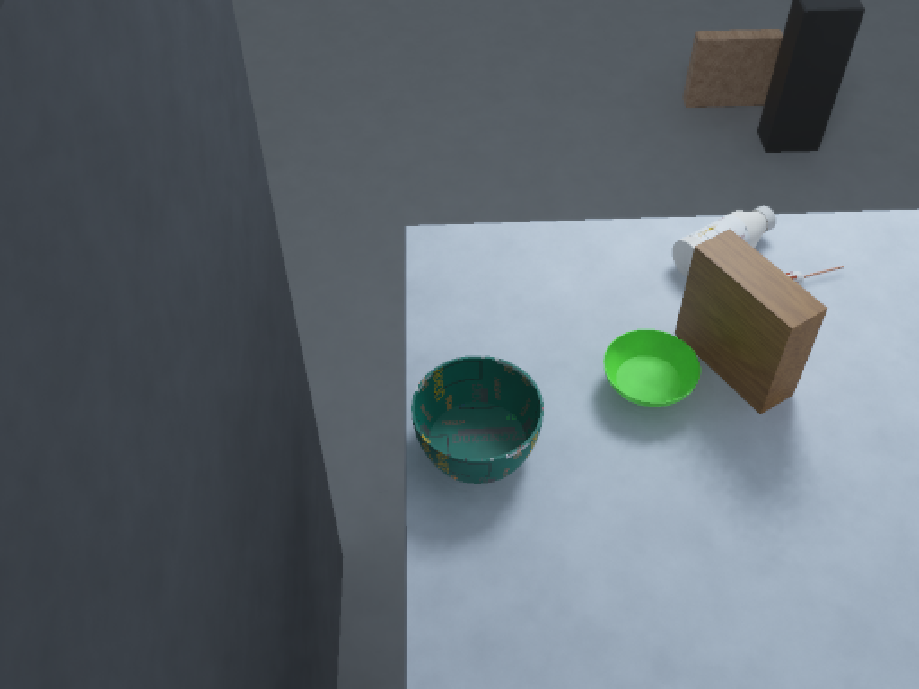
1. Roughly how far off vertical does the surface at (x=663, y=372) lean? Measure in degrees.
89 degrees
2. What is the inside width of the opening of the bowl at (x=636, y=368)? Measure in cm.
9.7 cm
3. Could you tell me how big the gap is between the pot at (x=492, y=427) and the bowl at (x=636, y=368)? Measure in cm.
8.3 cm
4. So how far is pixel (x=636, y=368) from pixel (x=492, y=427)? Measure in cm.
17.0 cm
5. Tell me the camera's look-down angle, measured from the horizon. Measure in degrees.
49 degrees
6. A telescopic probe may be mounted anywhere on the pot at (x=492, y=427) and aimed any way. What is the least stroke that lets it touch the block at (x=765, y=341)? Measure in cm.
19.9 cm
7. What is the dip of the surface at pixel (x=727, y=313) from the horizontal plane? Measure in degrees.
90 degrees
